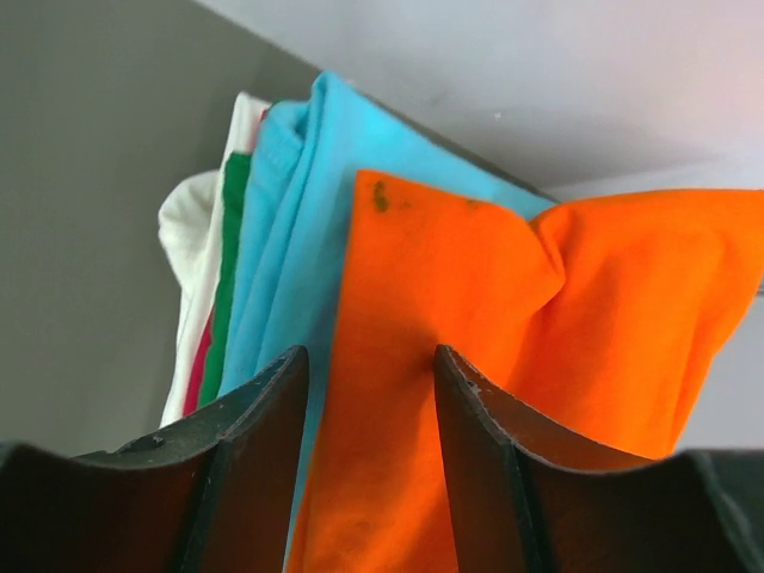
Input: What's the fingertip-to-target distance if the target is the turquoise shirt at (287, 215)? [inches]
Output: 2.0 inches
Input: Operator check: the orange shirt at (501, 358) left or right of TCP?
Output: Right
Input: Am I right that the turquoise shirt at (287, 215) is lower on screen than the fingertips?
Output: No
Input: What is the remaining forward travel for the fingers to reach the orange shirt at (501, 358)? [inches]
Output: 0.2 inches
